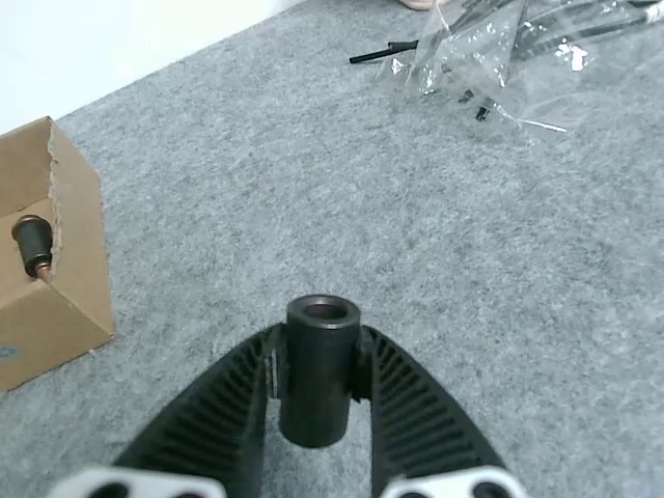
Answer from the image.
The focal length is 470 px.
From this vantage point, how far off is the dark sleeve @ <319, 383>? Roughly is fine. It's roughly 12 centimetres from the lens.
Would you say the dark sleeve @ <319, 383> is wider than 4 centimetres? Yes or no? No.
